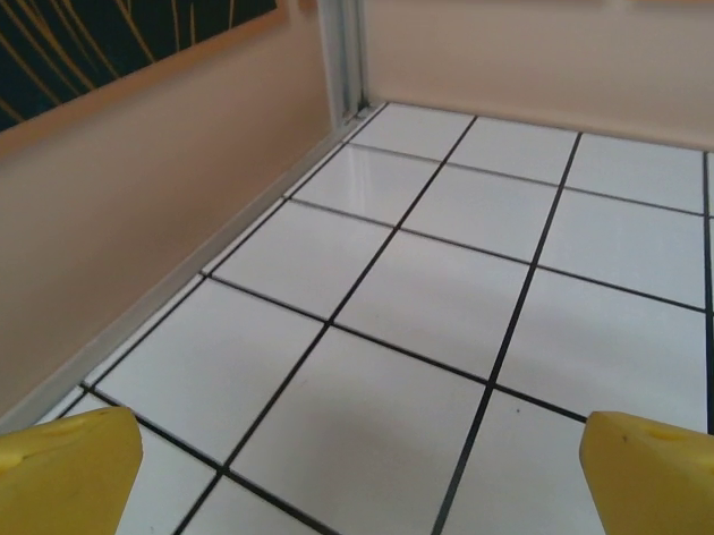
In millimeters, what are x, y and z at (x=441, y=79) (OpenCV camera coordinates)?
(94, -209, 499)

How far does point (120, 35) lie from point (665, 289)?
387 millimetres

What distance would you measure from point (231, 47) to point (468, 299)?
0.954 feet

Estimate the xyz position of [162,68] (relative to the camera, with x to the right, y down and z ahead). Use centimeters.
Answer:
(-14.3, -14.7, 32.8)

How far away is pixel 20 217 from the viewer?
0.27 metres

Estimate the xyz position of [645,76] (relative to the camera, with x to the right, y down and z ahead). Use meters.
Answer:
(0.263, -0.174, 0.406)

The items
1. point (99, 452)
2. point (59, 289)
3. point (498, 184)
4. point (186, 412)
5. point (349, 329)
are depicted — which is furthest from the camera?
point (498, 184)

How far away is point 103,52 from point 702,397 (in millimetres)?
399

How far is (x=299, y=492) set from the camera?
0.20 meters

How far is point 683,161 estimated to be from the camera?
373mm

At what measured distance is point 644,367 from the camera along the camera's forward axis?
236mm

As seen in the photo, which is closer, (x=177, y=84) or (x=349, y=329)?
(x=349, y=329)

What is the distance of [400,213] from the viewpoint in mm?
349

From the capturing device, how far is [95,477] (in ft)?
0.26

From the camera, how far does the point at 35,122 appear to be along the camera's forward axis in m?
0.26

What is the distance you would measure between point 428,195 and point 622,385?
0.646 ft

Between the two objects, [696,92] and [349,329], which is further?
[696,92]

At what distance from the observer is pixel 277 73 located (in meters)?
0.44

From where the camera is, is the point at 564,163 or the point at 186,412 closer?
the point at 186,412

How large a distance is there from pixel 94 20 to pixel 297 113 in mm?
224

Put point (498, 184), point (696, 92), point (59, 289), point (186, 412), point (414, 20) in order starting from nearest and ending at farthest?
point (186, 412), point (59, 289), point (498, 184), point (696, 92), point (414, 20)

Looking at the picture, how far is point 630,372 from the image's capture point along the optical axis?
0.23 metres

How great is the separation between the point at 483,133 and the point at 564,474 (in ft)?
1.06
